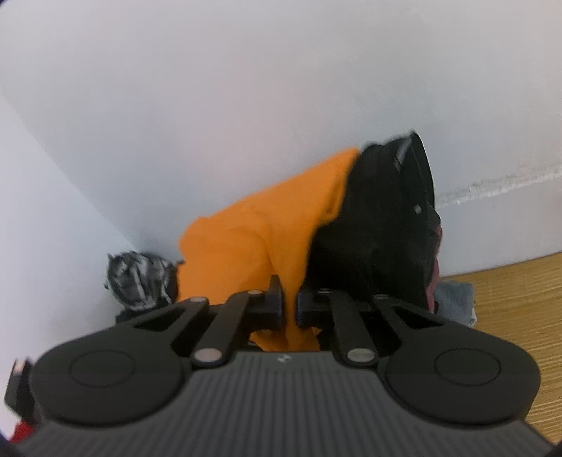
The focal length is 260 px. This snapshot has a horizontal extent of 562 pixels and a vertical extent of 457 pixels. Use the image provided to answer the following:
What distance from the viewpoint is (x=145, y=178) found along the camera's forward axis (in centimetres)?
44.7

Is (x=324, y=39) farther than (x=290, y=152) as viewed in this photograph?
No

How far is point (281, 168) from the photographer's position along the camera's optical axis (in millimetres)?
319

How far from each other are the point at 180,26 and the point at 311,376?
0.309 metres

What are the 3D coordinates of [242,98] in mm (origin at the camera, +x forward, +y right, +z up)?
(257, -50, 142)

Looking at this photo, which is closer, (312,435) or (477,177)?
(312,435)

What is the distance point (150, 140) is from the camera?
14.05 inches

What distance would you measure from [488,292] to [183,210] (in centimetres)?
54.2

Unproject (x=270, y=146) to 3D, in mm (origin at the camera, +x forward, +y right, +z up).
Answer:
(298, -21, 97)

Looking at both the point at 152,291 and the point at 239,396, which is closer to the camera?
the point at 239,396

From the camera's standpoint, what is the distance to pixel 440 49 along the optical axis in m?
0.148

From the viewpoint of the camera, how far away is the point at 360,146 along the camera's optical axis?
0.254 metres

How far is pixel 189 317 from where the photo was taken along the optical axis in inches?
3.00

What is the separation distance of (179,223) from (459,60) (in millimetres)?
554

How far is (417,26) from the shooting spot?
0.142 meters

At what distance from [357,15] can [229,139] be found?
0.212 metres

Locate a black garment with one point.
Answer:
(379, 228)

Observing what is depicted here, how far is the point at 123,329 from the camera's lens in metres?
0.063
